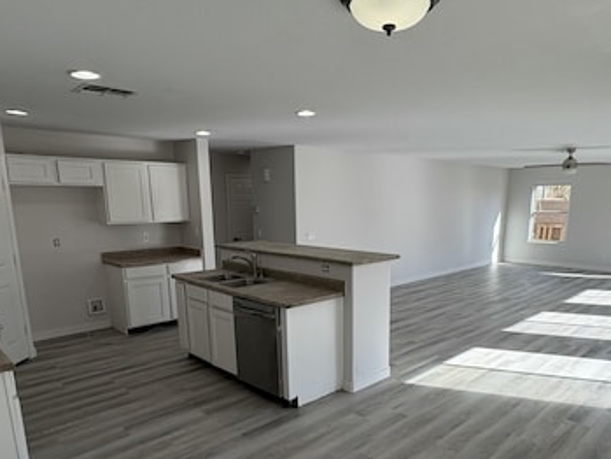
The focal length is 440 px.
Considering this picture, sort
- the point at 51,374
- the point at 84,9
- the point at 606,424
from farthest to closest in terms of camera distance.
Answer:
the point at 51,374 > the point at 606,424 > the point at 84,9

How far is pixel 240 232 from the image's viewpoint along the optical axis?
26.9 feet

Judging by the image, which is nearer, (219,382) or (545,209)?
(219,382)

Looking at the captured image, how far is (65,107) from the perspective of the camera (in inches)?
156

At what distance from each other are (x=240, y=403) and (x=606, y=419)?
282cm

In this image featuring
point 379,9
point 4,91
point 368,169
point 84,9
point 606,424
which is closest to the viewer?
point 379,9

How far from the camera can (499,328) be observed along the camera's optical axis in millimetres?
5335

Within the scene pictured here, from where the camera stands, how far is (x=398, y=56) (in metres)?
2.44

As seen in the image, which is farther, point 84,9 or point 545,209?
point 545,209

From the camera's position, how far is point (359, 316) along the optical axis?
3.68m

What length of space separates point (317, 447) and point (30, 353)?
3430mm

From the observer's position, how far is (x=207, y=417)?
3.25 meters

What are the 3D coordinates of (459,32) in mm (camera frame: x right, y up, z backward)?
(700, 856, -2084)

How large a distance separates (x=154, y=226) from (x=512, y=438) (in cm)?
512

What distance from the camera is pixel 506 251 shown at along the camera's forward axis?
10.7 metres

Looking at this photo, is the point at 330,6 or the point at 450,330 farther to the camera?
the point at 450,330

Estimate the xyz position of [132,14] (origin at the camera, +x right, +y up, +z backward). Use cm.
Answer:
(-68, 83, -201)

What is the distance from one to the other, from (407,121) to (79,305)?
438cm

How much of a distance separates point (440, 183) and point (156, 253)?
5.59m

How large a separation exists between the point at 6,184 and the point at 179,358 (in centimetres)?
232

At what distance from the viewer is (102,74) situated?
9.51 feet

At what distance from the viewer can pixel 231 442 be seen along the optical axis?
289cm

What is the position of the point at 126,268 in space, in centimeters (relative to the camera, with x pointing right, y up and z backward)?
(-207, -52, -542)
